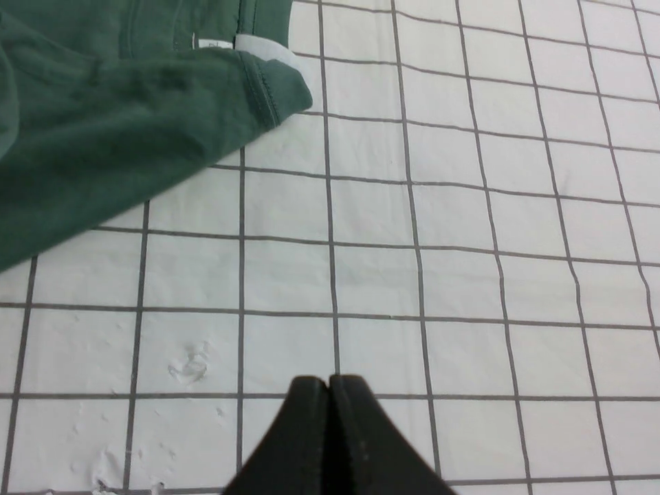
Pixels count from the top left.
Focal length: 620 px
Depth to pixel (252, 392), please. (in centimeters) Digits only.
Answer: 29.2
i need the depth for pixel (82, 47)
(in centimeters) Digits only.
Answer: 33.3
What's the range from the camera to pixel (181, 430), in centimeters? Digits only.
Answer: 27.7
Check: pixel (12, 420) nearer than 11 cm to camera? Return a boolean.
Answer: False
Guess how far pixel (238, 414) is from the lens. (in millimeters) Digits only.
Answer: 287
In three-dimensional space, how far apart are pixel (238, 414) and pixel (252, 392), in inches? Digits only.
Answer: 0.5
